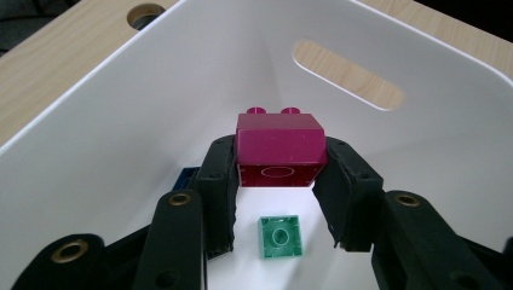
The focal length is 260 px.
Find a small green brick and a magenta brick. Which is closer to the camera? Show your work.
Small green brick: pixel (280, 236), depth: about 21.1 cm
Magenta brick: pixel (278, 145), depth: about 9.3 cm
Depths: 9.3 < 21.1
Closer: magenta brick
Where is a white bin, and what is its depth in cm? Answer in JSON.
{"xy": [121, 103], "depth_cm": 13.5}
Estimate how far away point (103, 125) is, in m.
0.132
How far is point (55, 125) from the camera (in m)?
0.108
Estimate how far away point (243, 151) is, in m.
0.094
